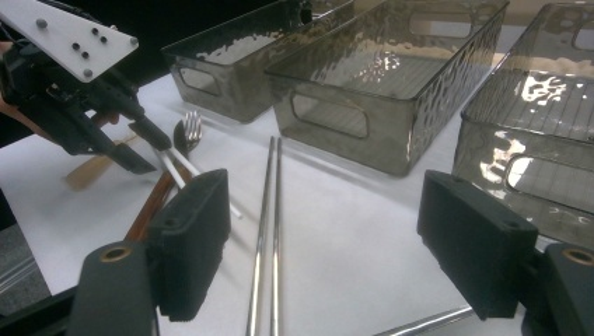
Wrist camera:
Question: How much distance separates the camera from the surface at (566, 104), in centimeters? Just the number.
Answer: 30.8

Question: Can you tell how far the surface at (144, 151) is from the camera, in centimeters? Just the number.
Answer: 36.3

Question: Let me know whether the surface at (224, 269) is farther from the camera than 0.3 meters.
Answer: no

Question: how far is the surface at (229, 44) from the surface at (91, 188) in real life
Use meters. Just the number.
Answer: 0.299

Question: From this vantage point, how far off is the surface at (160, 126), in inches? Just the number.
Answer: 16.0

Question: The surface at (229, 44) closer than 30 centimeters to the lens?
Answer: no

